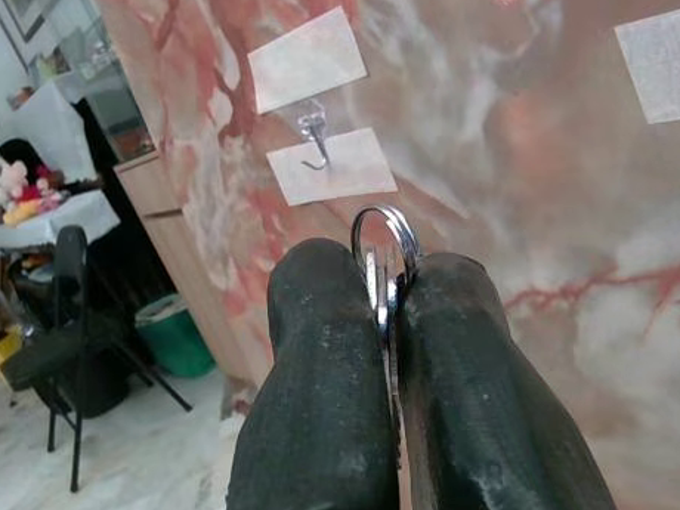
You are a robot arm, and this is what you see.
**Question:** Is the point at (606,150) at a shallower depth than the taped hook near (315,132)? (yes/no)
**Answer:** Yes

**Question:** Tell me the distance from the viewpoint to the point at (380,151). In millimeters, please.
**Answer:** 299 mm

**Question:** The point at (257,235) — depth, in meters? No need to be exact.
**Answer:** 0.42 m

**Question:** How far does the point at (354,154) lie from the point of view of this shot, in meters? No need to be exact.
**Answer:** 0.31 m

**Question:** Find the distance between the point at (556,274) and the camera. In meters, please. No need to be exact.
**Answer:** 0.25 m

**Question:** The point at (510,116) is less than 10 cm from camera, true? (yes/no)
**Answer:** No

